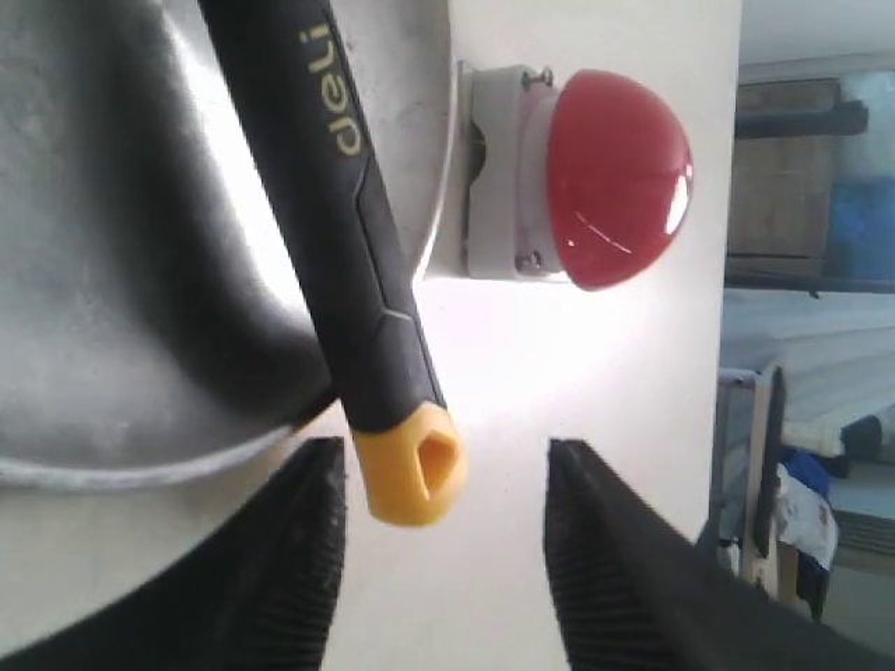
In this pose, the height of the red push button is 0.076 meters.
